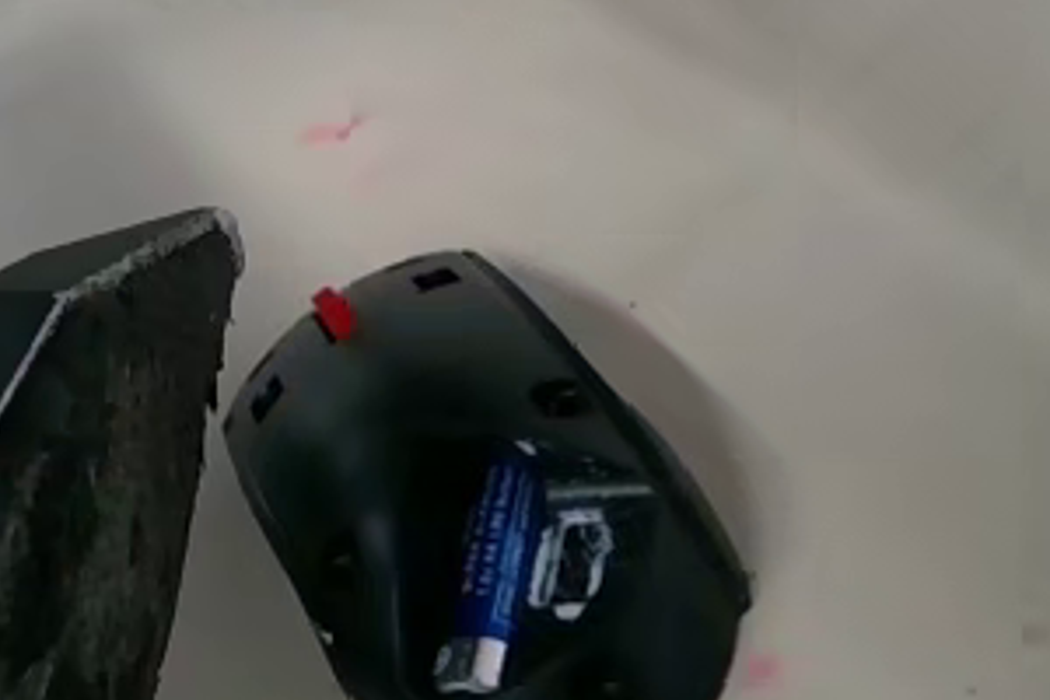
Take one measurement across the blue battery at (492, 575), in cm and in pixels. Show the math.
True size ≈ 3.3 cm
Edges: (466, 690), (519, 458)
Size in the image = √((519 − 466)² + (690 − 458)²) = 238 px
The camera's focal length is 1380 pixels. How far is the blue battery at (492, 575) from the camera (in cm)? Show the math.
Depth = focal length × true size ÷ size in the image = 1380 × 3.3 ÷ 238 = 19.1 cm
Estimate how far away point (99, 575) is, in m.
0.07
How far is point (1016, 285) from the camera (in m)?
0.23
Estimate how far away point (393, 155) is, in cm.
30.9
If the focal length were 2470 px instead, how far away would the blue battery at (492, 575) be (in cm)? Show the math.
Depth = focal length × true size ÷ size in the image = 2470 × 3.3 ÷ 238 = 34.2 cm
